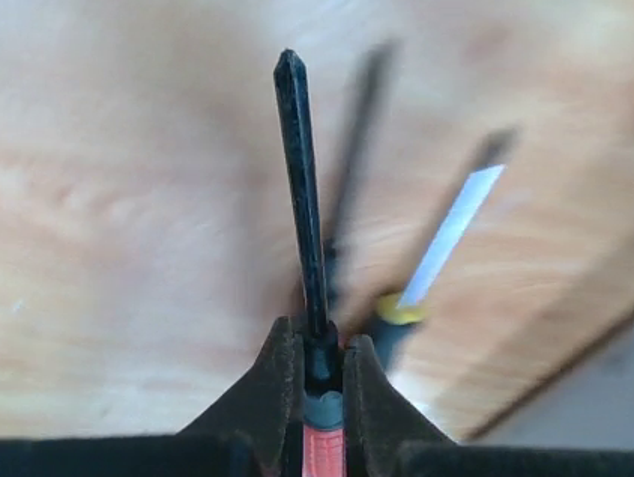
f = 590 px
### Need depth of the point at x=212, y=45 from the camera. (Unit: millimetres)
144 millimetres

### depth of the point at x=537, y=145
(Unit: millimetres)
188 millimetres

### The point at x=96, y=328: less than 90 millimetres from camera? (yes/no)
no

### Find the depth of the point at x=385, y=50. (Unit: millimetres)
154 millimetres

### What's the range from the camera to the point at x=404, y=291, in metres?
0.22 metres

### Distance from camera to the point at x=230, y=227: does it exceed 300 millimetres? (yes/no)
no

